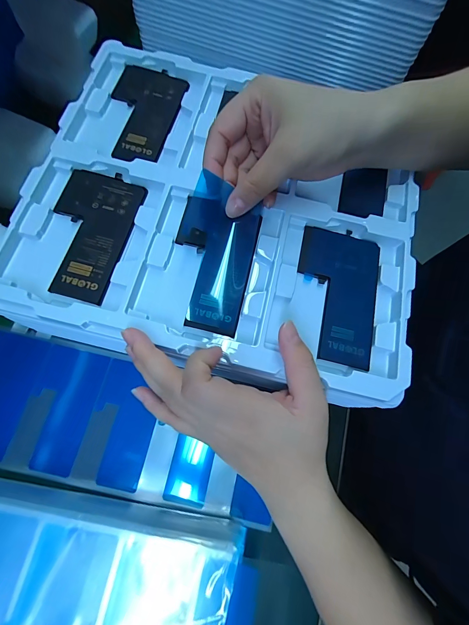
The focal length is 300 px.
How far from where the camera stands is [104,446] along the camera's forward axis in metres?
0.264

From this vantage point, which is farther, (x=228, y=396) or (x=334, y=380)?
(x=334, y=380)

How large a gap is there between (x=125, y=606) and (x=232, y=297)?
0.738 ft

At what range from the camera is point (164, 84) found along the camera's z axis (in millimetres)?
291

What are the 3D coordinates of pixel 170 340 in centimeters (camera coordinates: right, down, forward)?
(-4.6, 2.0, 21.0)

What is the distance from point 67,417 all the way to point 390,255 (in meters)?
0.317

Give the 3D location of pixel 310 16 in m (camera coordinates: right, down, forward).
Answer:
(0.078, -0.305, 0.306)

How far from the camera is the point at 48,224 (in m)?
0.240

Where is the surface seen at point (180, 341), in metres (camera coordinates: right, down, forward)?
(-0.038, 0.021, 0.210)

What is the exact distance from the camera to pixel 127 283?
0.225 m

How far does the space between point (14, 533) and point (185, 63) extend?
42.2cm

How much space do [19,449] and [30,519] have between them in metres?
0.065

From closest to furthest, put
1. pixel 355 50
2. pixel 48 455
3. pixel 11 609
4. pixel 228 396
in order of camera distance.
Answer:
pixel 228 396, pixel 11 609, pixel 48 455, pixel 355 50

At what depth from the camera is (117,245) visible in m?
0.236

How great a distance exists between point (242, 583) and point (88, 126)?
0.393m

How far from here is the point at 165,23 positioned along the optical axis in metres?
0.353

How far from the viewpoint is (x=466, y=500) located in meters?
0.175

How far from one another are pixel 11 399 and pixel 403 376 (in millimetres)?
331

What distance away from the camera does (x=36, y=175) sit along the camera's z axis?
243 millimetres

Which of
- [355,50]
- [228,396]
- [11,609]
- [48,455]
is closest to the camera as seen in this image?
[228,396]

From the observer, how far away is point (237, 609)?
0.207m

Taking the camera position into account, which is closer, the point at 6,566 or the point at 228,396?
the point at 228,396
